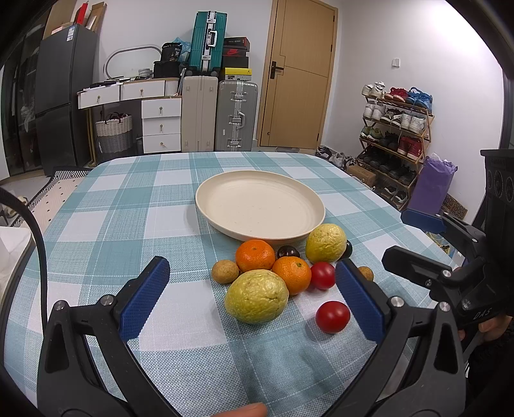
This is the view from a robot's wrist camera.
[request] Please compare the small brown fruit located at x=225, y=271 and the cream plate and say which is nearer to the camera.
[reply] the small brown fruit
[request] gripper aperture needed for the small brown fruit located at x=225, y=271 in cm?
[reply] 3.1 cm
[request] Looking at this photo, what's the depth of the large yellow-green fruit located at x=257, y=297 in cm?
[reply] 15.1 cm
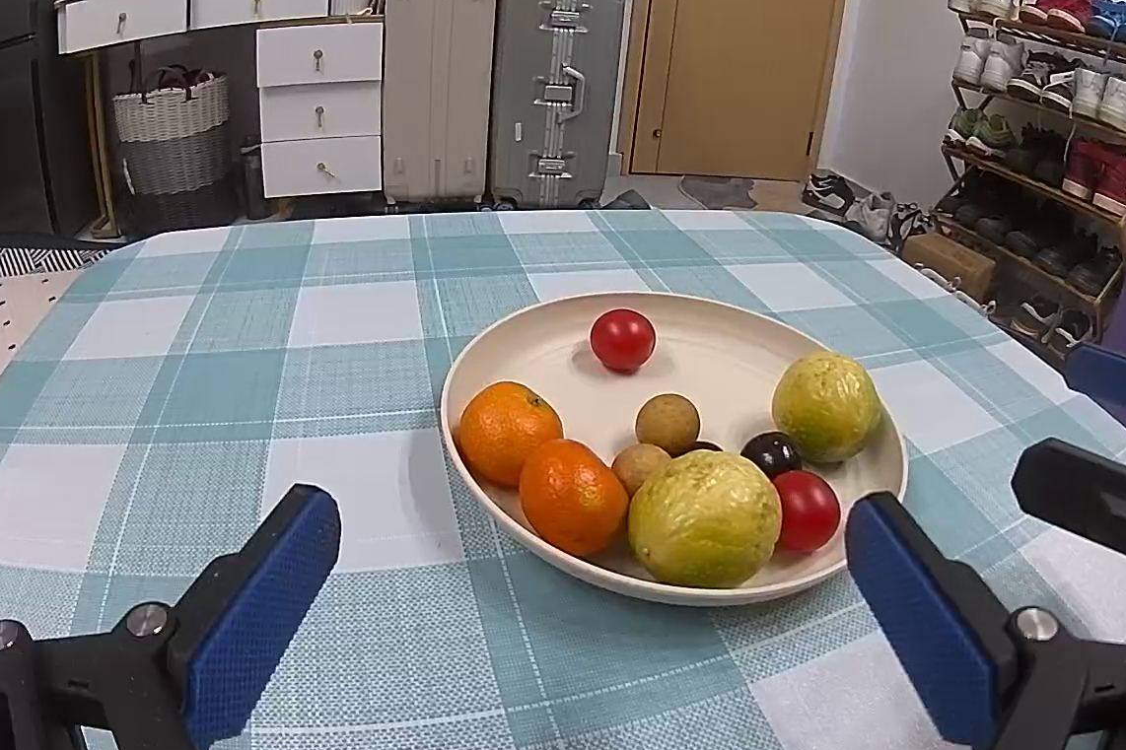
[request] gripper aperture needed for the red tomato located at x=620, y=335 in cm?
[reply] 3.7 cm
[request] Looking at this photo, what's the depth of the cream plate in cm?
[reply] 37.2 cm
